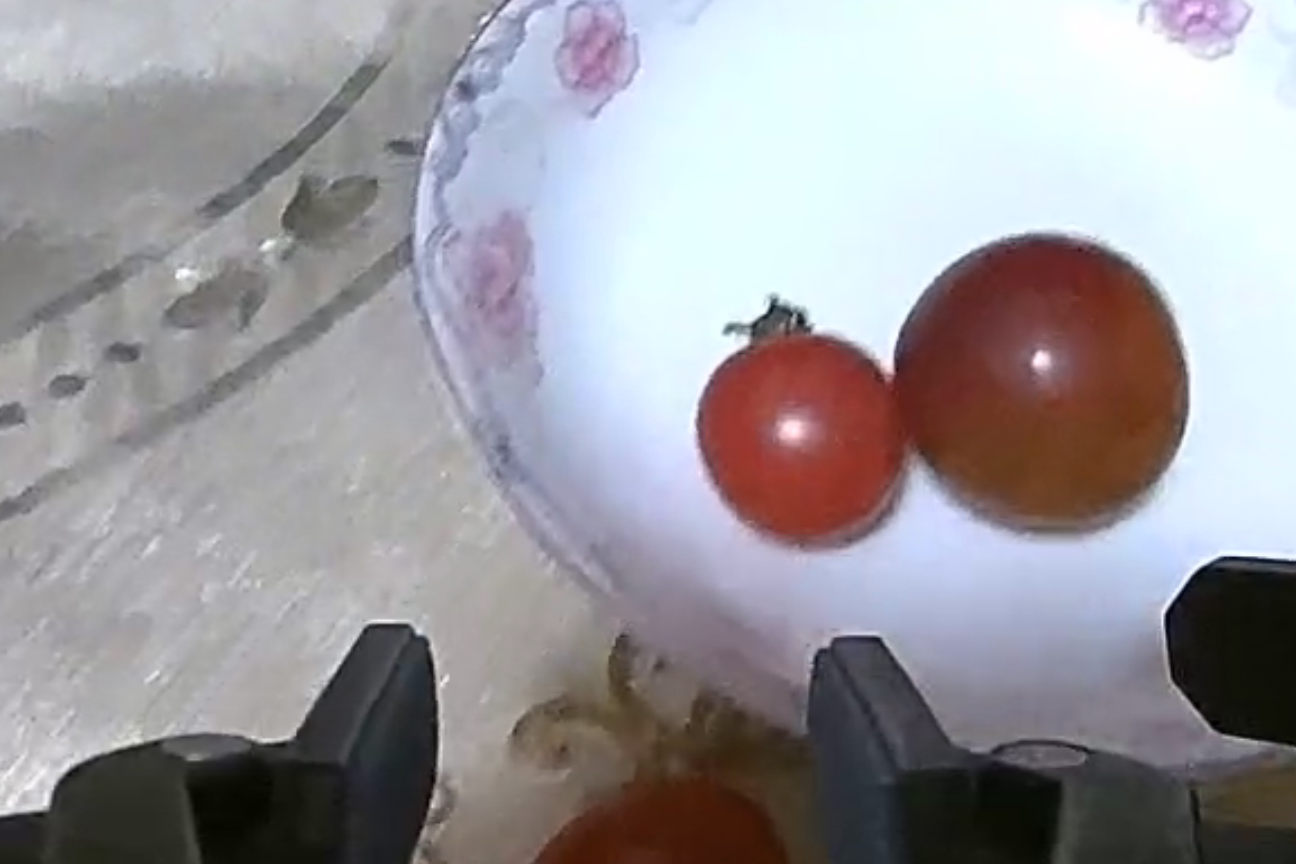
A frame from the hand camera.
estimated width of the small red tomato at pixel (805,443): 2.9cm
greater camera distance (the white floral plate at pixel (805,77), the small red tomato at pixel (805,443)): The white floral plate
